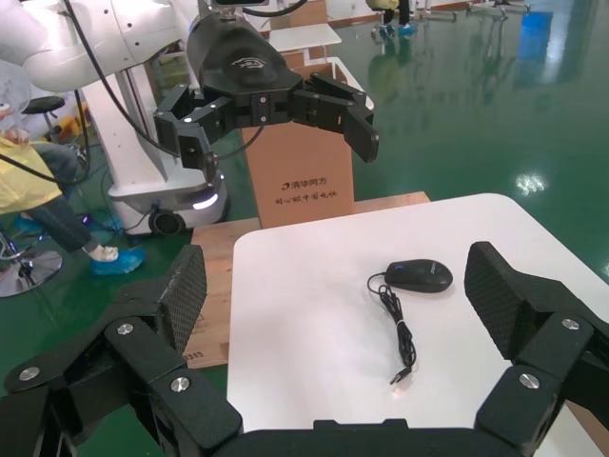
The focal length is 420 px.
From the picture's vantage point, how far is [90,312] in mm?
2011

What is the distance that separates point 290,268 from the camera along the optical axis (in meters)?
0.72

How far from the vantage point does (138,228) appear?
7.755 feet

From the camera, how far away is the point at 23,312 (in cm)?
205.2

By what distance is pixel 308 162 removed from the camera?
156.3 centimetres

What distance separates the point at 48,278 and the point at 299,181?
5.127 ft

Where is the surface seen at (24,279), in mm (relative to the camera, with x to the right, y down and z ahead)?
(-1481, 269, 2204)

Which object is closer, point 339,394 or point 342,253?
point 339,394

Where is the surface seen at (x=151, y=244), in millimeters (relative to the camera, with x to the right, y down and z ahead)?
(-868, 90, 2376)

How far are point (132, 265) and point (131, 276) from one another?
60 mm

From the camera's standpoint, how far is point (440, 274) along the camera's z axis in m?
0.65

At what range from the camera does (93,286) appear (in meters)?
2.17

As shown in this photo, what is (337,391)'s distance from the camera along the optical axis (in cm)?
51.2

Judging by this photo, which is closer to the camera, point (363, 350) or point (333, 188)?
point (363, 350)

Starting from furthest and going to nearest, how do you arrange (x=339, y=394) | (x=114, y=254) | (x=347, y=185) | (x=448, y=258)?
1. (x=114, y=254)
2. (x=347, y=185)
3. (x=448, y=258)
4. (x=339, y=394)

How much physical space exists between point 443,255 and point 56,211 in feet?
5.98

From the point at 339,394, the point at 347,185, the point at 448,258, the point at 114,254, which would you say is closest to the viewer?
the point at 339,394

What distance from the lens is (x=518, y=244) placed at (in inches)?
28.71

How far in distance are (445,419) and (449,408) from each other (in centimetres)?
1.6

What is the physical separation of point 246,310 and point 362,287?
0.19 metres

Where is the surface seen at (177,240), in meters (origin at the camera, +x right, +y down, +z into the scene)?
(-0.726, 0.068, 2.388)

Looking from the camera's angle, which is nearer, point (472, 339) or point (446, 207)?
point (472, 339)

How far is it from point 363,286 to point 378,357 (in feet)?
0.47
